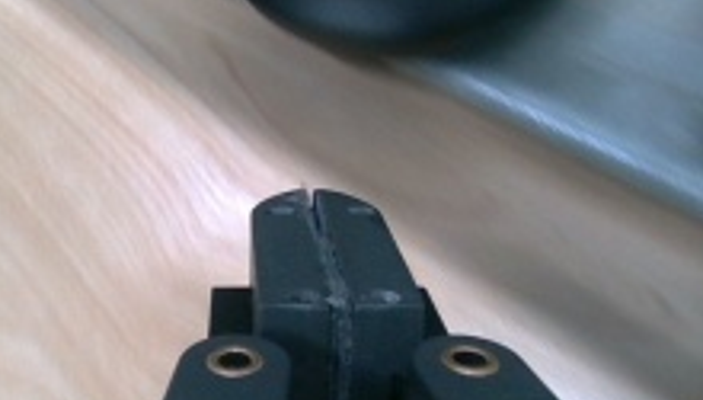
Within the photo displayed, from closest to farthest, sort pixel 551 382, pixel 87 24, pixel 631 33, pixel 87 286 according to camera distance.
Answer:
pixel 551 382 → pixel 87 286 → pixel 631 33 → pixel 87 24

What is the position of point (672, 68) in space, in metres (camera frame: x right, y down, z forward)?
(0.075, -0.031, 0.177)

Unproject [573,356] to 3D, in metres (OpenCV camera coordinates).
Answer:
(0.043, 0.031, 0.145)

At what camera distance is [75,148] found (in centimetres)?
18.7

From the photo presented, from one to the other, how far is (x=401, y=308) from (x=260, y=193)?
10.5 centimetres

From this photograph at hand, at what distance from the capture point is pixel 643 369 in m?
0.142

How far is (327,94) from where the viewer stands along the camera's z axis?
0.189 m

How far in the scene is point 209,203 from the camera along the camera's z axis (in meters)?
0.173

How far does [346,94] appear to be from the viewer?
7.41 inches

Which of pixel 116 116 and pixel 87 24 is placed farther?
pixel 87 24

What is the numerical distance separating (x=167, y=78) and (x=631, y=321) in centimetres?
13.5

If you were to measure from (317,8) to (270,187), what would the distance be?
0.045 metres

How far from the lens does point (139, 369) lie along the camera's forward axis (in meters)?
0.149

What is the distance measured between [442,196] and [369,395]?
3.82 inches

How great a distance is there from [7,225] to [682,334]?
16.0cm

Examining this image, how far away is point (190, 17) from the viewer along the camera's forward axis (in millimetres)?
212

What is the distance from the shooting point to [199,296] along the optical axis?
0.159m

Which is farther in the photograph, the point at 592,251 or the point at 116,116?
the point at 116,116

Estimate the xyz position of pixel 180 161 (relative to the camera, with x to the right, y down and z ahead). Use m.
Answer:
(-0.046, -0.010, 0.181)

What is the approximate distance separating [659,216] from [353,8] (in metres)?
0.081

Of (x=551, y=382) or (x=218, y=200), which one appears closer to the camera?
(x=551, y=382)

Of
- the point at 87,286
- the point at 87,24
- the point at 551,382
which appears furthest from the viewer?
the point at 87,24

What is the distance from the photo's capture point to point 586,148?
0.166 meters
